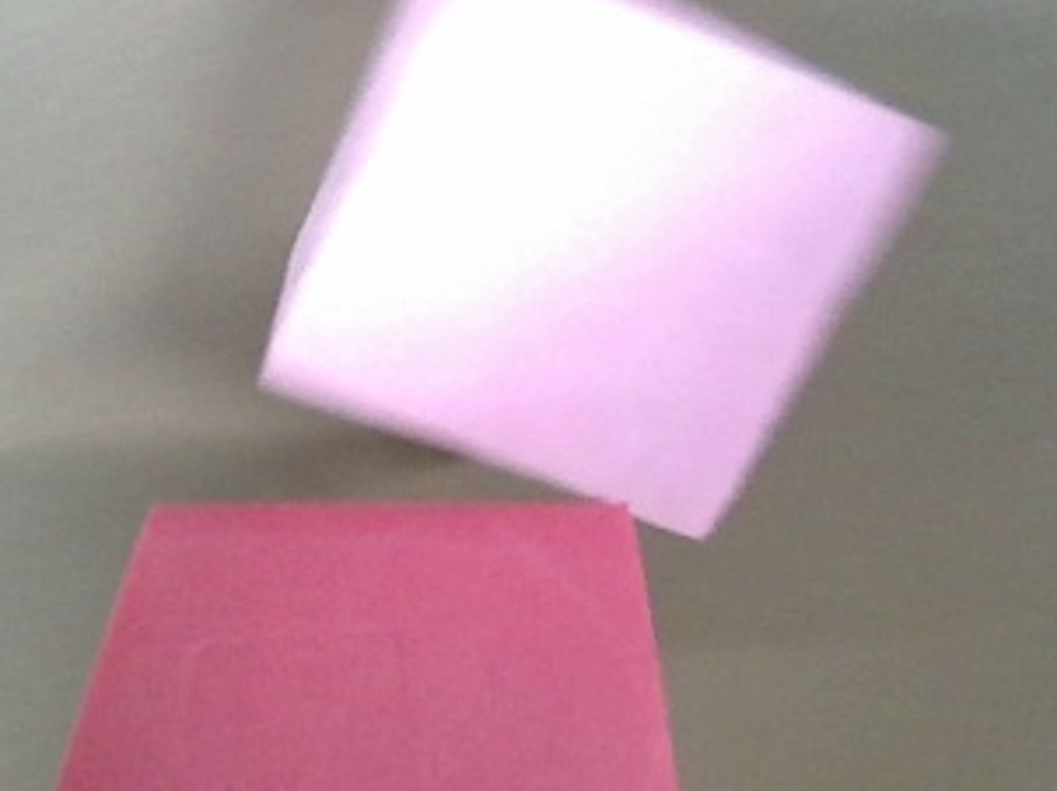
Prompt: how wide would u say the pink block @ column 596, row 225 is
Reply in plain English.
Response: The width across the pink block @ column 596, row 225 works out to 0.064 metres.

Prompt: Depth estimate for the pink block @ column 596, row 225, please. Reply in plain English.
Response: In this image, the depth of the pink block @ column 596, row 225 is roughly 0.165 metres.

